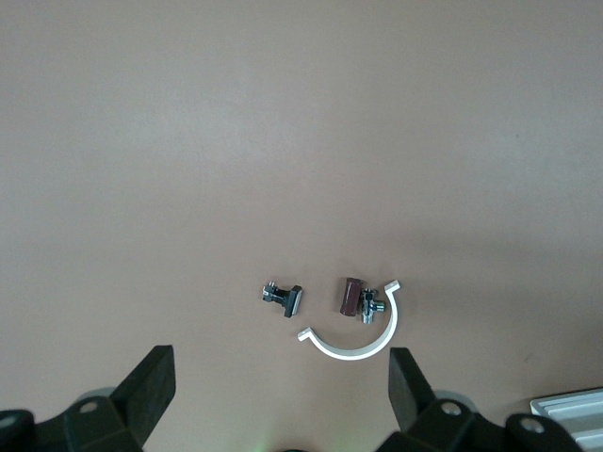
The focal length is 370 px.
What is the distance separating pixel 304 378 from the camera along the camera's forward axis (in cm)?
66.9

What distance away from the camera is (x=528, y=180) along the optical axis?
591mm

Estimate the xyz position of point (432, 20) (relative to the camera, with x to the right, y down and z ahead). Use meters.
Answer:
(0.200, -0.326, 0.563)

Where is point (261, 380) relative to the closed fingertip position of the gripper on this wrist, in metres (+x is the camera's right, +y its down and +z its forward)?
(-0.070, 0.218, 0.511)

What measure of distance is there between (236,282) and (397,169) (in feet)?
1.109

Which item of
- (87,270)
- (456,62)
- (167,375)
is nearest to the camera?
(167,375)

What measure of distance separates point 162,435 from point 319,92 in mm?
703

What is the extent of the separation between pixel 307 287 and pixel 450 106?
381mm

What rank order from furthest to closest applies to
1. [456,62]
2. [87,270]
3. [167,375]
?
[87,270] → [456,62] → [167,375]

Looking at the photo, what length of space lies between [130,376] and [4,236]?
732 millimetres

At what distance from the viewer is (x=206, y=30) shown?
587 mm

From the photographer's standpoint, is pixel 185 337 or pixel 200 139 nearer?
pixel 200 139

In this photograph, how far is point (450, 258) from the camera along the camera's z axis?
2.030ft

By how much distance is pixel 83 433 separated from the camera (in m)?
0.096

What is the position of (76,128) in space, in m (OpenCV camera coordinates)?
(-0.394, -0.176, 0.626)

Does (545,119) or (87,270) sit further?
(87,270)

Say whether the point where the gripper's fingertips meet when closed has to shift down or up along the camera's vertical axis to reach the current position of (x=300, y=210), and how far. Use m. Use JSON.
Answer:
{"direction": "up", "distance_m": 0.096}

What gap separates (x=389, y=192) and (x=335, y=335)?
269mm

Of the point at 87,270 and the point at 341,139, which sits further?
the point at 87,270

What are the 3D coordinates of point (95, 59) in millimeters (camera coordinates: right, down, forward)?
(-350, -285, 606)

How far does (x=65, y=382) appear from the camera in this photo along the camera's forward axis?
703 mm

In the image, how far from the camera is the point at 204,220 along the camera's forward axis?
2.088ft

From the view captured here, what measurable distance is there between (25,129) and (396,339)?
74.7 cm

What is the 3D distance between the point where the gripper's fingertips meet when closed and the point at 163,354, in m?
0.052

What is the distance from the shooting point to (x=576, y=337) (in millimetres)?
626

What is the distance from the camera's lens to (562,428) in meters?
0.094

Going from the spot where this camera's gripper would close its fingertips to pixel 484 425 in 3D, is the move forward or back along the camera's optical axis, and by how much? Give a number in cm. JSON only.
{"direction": "back", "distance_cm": 5.9}
